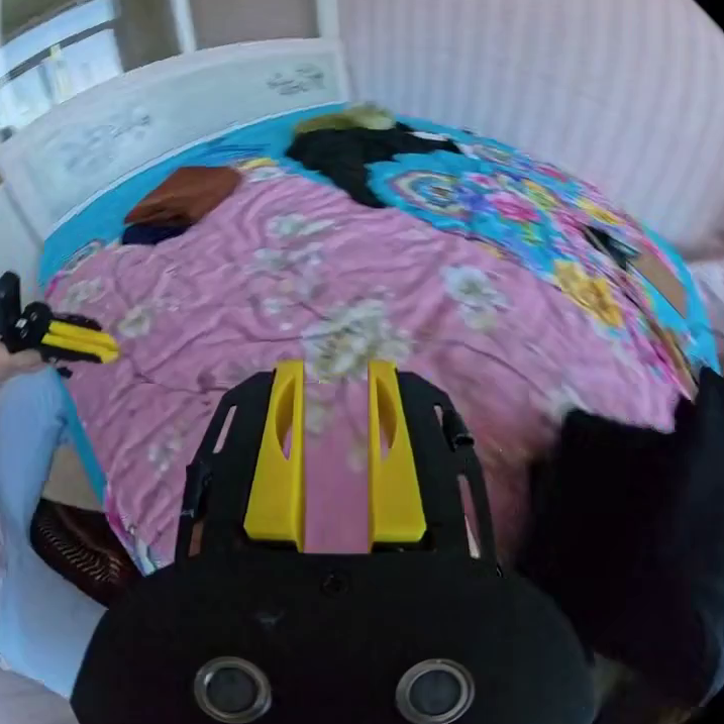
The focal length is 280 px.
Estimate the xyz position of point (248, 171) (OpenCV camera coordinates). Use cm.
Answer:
(-35.2, -61.5, 74.6)

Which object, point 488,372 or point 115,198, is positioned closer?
point 488,372

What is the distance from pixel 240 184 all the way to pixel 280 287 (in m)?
0.482

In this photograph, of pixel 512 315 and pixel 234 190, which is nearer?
pixel 512 315

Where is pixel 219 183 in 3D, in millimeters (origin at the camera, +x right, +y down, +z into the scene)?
(-391, -506, 642)

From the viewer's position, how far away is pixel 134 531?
0.849 ft

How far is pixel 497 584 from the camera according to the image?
1.72 inches

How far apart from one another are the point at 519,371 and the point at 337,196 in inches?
22.95

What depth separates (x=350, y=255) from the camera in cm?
52.3

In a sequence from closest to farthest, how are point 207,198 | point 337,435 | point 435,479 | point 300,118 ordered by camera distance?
point 435,479, point 337,435, point 207,198, point 300,118

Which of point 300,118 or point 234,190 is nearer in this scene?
point 234,190

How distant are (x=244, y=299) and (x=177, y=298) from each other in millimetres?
142

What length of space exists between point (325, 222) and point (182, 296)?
13.29 inches

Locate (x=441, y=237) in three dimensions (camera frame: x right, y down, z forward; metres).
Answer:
(0.177, -0.269, 0.576)

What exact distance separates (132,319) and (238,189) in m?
0.485

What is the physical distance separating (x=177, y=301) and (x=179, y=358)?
0.136 metres

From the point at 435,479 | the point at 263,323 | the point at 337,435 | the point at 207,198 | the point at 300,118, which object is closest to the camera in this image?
the point at 435,479

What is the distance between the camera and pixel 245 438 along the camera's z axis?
3.09 inches

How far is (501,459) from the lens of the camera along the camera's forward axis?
0.339 meters

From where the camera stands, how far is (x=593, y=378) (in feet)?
1.335

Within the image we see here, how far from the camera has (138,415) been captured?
339mm

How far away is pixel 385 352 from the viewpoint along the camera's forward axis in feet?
1.364

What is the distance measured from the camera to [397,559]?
49 mm
